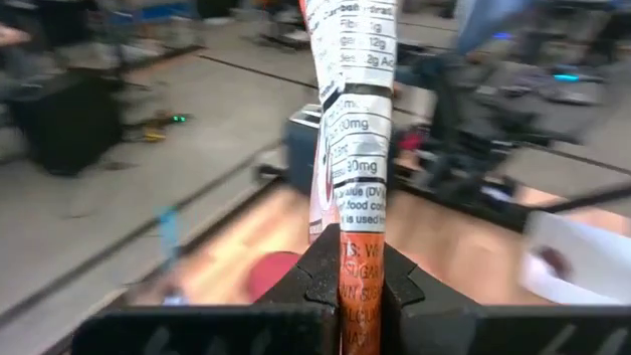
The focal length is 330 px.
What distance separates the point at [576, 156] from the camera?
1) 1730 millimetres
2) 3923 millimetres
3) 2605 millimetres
3
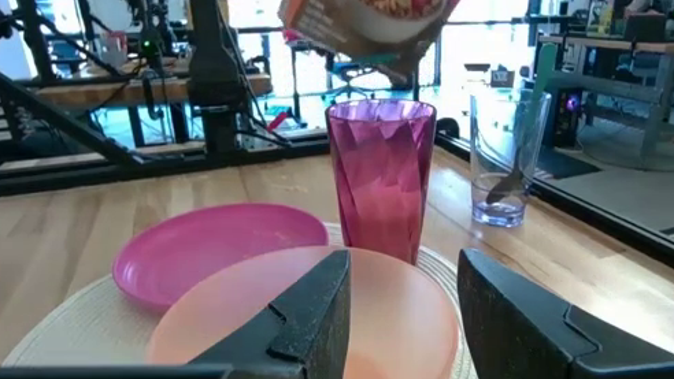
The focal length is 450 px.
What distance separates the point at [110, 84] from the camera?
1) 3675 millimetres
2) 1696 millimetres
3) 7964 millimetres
2
